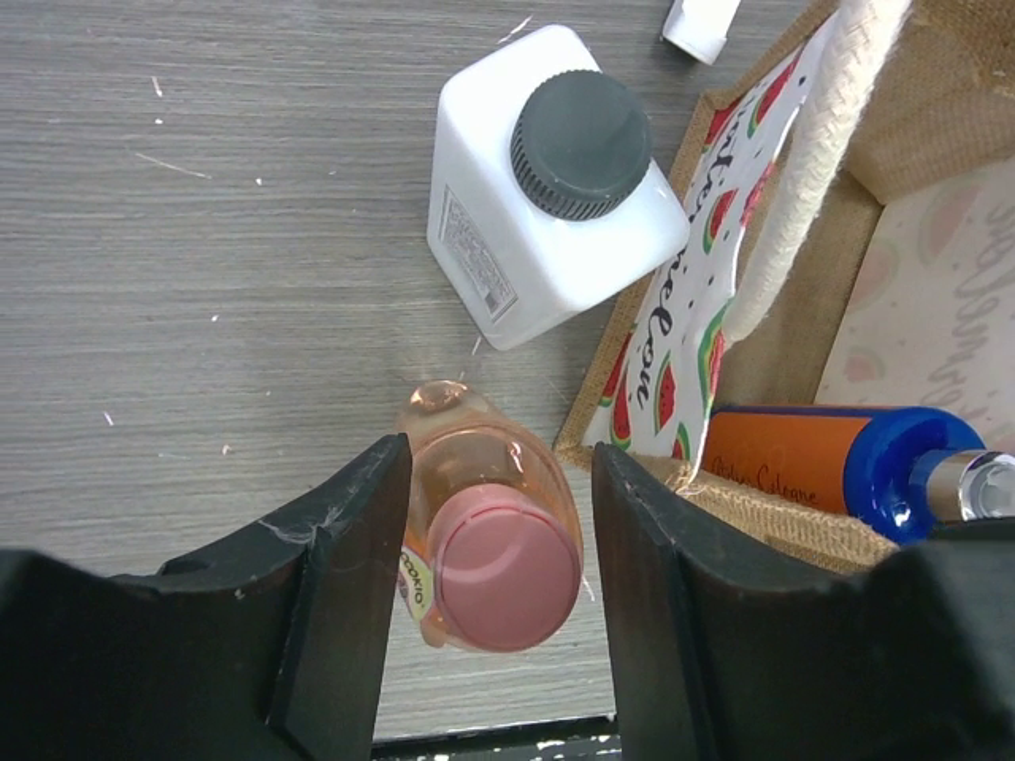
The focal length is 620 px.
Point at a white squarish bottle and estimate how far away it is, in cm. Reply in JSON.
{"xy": [555, 210], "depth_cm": 16.2}
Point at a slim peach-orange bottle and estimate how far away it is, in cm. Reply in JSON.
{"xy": [492, 547], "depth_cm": 12.4}
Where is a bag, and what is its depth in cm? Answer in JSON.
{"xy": [936, 122], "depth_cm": 26.4}
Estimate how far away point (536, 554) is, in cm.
12.5
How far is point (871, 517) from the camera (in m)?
0.209
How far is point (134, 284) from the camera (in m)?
0.302
